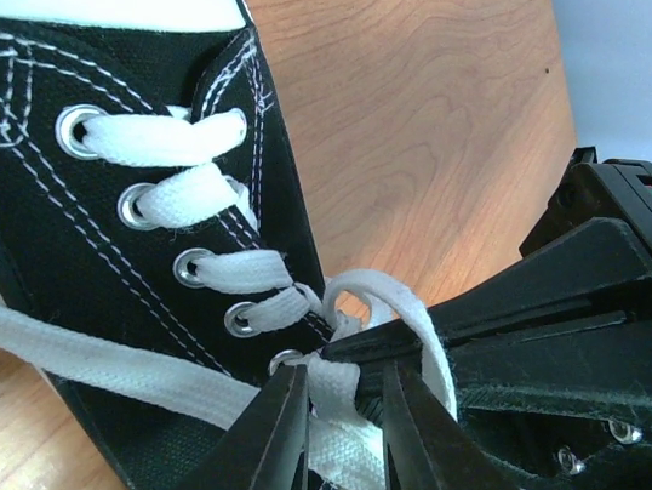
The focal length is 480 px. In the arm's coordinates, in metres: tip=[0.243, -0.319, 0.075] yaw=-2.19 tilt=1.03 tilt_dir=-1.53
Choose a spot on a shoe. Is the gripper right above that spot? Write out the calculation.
Shoe: at (136, 228)
Going straight down, the gripper lands at: (346, 395)
Error right in the image ≈ -0.031 m
Error up in the image ≈ 0.033 m
Image right, in the arm's axes = (cos(yaw), sin(yaw)) = (cos(-2.19), sin(-2.19)) = (-0.580, -0.814)
Image up, in the arm's axes = (-sin(yaw), cos(yaw)) = (0.814, -0.580)
Move = error right × image right + error up × image up = -0.031 × (-0.580, -0.814) + 0.033 × (0.814, -0.580) = (0.045, 0.006) m
Goal = tip + move = (0.243, -0.319) + (0.045, 0.006) = (0.288, -0.313) m
Distance to move = √(0.045² + 0.006²) = 0.045 m
Lined up (within 0.02 m)? 0.045 ≥ 0.02, so no
